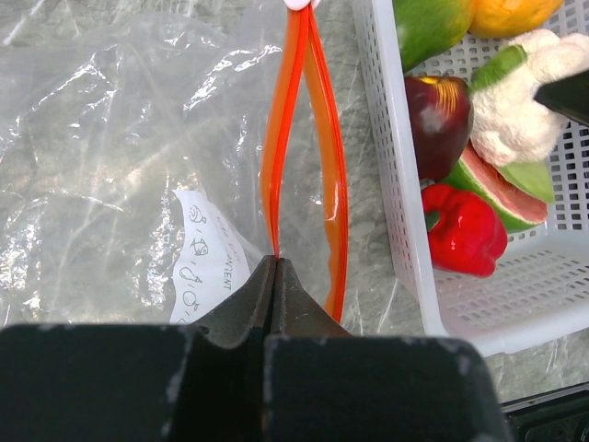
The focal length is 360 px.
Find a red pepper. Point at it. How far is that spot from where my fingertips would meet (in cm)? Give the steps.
Where the fingertips would meet: pixel (278, 266), depth ~ 14.9 cm
Red pepper: pixel (465, 231), depth ~ 28.4 cm
Ahead = object depth - fingertip depth = 28.4 - 14.9 = 13.5 cm
Right of the fingertips ~ 14.2 cm
Down from the fingertips ~ -1.1 cm
Total distance = sqrt(ahead**2 + right**2 + down**2) = sqrt(13.5**2 + 14.2**2 + (-1.1)**2) = 19.6 cm
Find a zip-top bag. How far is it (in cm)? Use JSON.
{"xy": [121, 157], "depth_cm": 28.7}
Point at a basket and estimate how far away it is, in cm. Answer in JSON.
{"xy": [386, 184], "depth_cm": 31.5}
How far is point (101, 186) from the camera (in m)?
0.284
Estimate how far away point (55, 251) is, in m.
0.277
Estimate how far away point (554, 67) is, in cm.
28.2
